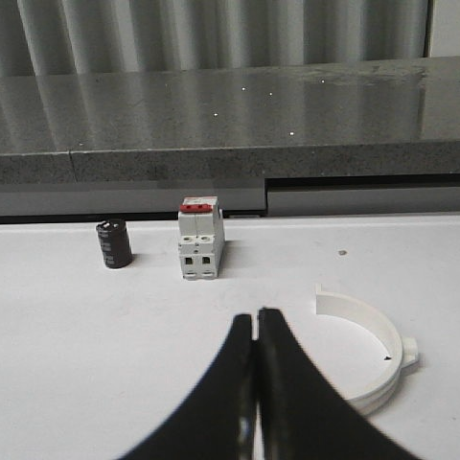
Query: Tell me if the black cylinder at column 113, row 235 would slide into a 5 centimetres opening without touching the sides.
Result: Yes.
